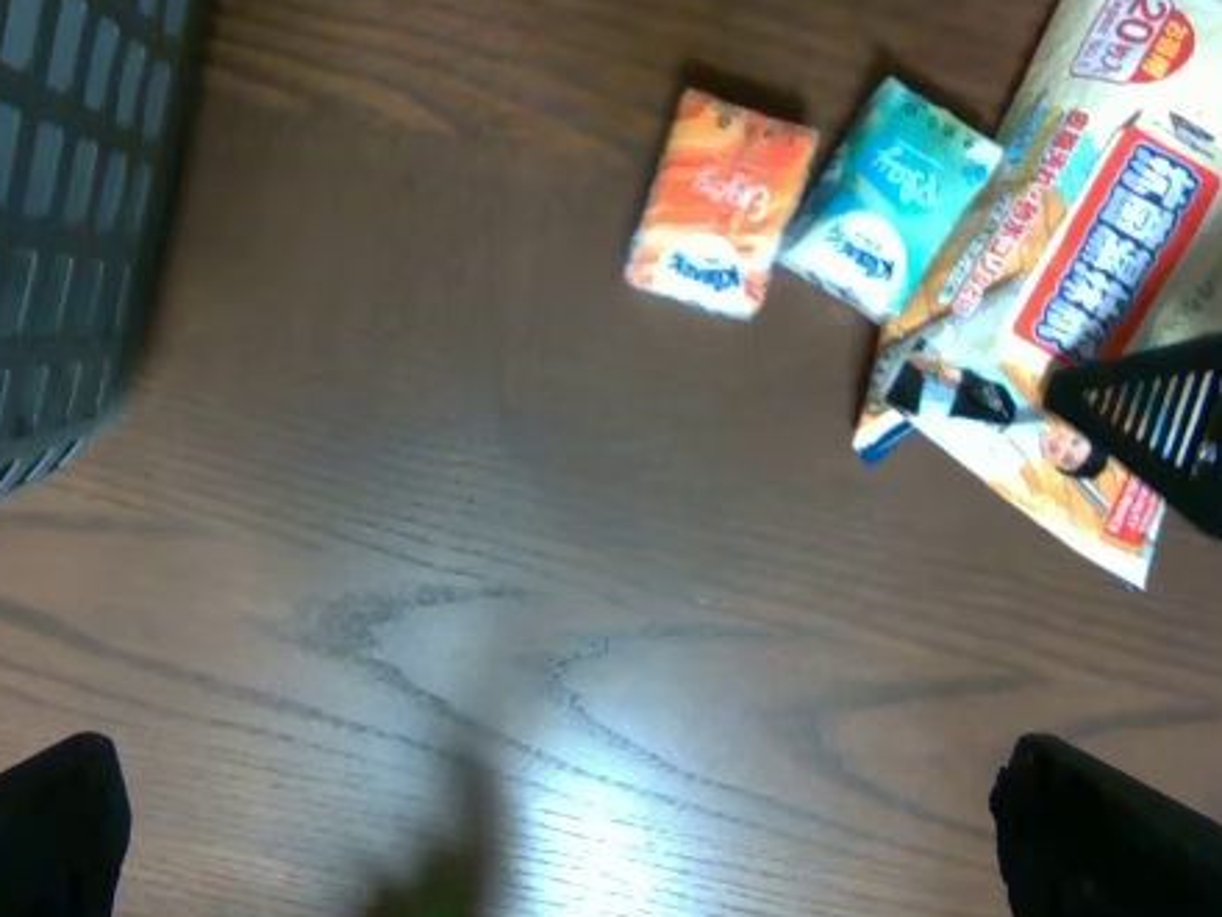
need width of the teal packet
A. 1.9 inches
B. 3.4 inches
A.
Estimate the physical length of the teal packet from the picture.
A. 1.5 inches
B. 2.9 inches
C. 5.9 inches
B.
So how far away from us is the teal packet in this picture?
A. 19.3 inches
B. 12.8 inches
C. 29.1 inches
B.
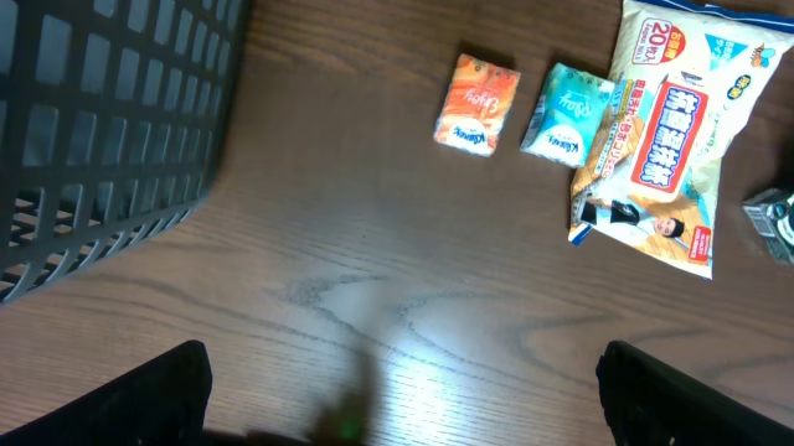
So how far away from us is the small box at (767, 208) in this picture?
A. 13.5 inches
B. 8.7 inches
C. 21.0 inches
A.
